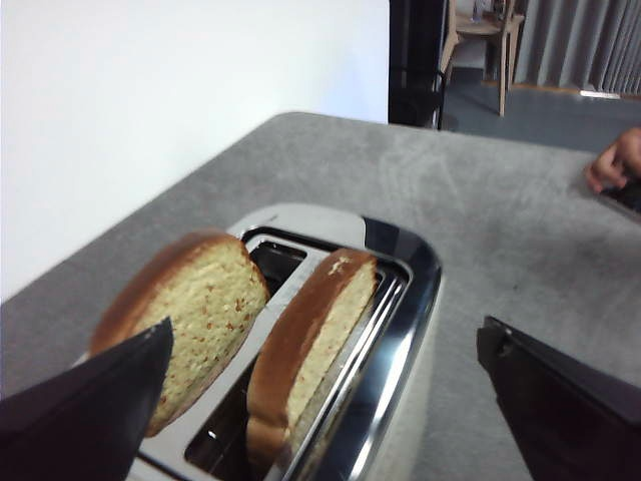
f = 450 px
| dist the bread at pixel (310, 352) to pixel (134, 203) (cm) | 58.2 |
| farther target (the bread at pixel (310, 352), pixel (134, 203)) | pixel (134, 203) |
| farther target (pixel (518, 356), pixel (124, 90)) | pixel (124, 90) |
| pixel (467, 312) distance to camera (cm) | 48.9 |
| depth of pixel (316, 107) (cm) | 113.0 |
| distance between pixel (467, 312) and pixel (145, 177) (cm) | 50.3 |
